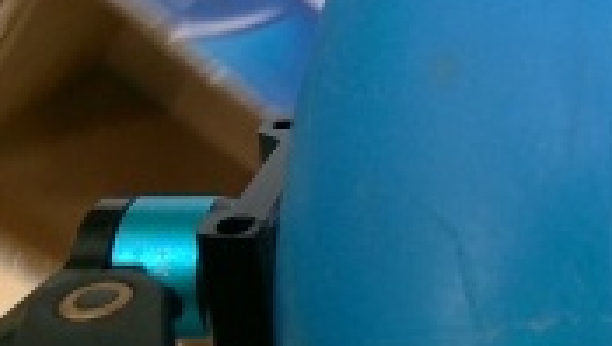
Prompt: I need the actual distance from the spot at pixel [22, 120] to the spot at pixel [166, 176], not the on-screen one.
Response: approx. 6.3 centimeters

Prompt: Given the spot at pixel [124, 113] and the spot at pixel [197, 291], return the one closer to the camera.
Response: the spot at pixel [197, 291]

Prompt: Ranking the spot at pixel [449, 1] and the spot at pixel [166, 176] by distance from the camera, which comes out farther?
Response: the spot at pixel [166, 176]

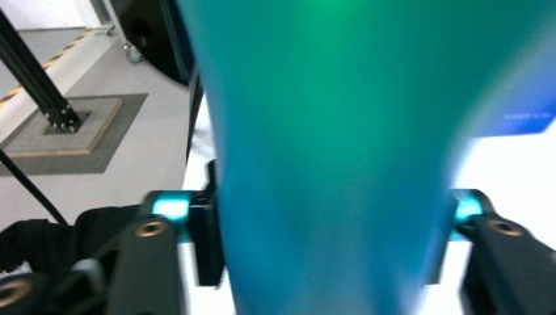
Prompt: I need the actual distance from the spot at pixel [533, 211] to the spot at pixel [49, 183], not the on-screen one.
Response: approx. 172.4 centimeters

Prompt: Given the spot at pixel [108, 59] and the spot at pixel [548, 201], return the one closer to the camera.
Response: the spot at pixel [548, 201]

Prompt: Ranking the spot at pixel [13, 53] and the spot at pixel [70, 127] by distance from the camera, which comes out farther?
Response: the spot at pixel [70, 127]

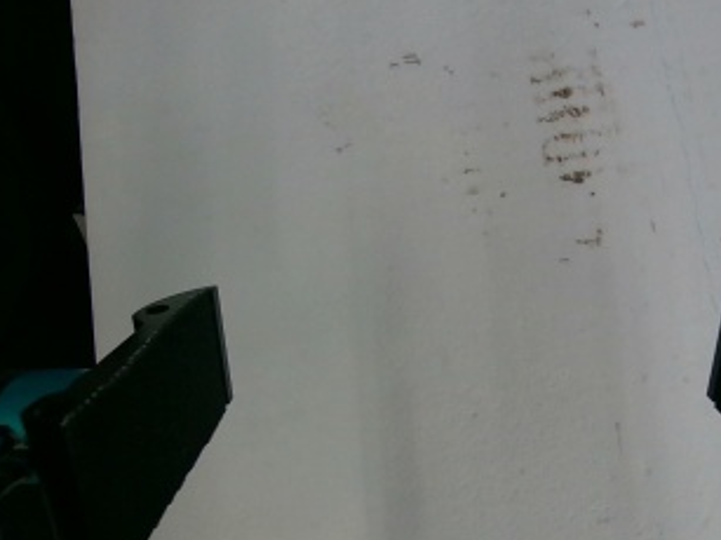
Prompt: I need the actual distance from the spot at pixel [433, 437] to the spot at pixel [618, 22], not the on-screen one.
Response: approx. 23.8 centimeters

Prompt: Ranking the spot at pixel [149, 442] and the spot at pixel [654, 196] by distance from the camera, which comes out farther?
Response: the spot at pixel [654, 196]

